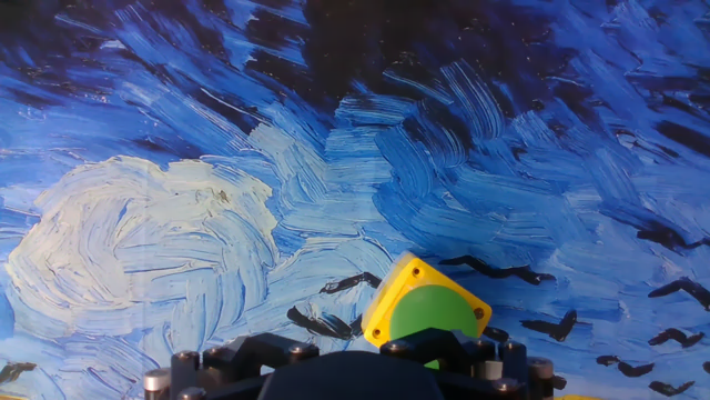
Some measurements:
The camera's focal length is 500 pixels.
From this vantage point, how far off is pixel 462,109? Approx. 39.8 centimeters
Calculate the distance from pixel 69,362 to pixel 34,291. Approx. 6.1 centimeters
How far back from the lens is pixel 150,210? Approx. 39.3 centimeters
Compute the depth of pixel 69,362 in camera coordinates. Approx. 39.0 centimeters
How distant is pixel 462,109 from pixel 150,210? Approx. 25.8 centimeters
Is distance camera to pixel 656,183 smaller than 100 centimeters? Yes
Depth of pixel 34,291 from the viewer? Approx. 39.0 centimeters
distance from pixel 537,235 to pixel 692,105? Approx. 16.3 centimeters
